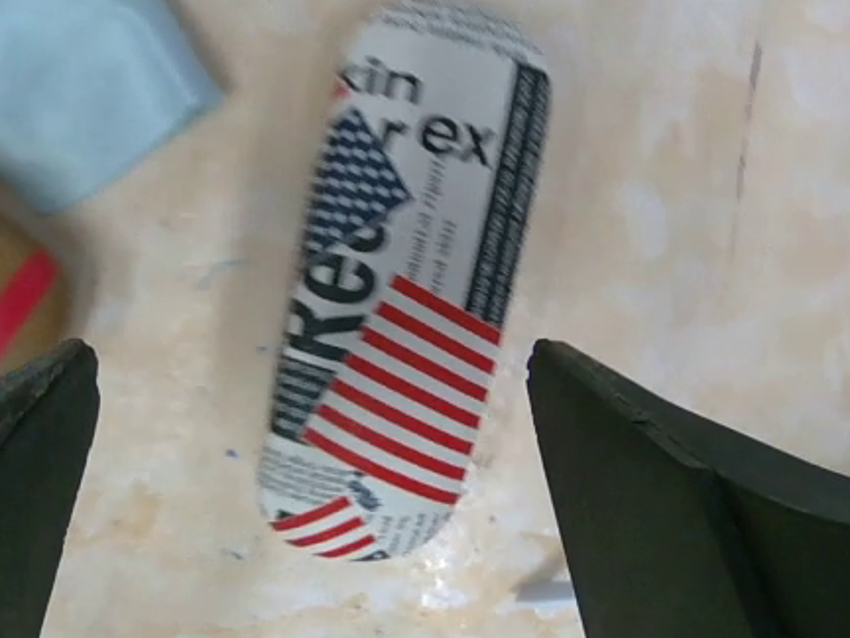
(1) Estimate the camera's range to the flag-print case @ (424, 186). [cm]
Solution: I'd say 20 cm.
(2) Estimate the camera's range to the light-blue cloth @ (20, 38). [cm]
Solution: I'd say 22 cm.
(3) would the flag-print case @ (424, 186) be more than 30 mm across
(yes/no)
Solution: yes
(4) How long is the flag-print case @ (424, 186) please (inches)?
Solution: 6 in, roughly.
